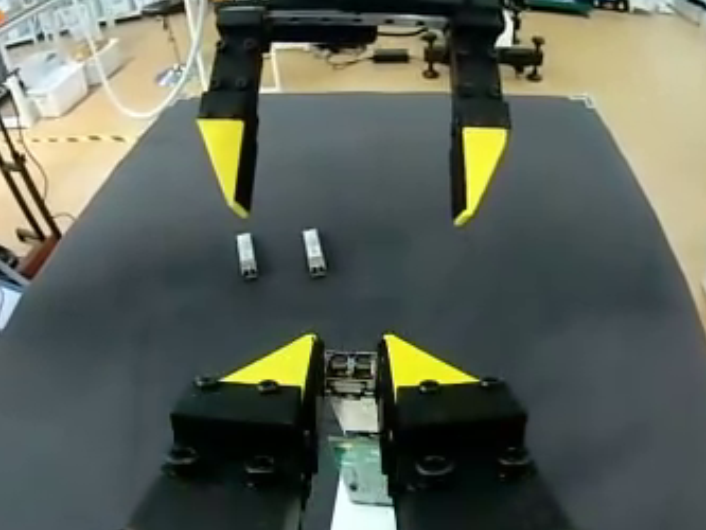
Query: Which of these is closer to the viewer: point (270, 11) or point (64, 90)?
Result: Point (270, 11)
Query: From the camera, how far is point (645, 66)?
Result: 2.224 m
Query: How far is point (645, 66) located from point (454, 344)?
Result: 2.903 m
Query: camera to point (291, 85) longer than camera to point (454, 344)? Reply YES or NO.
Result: YES
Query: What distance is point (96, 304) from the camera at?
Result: 0.395 m
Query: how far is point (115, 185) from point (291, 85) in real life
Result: 2.075 m
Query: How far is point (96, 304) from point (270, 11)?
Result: 0.346 m
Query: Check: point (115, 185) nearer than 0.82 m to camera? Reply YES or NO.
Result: YES
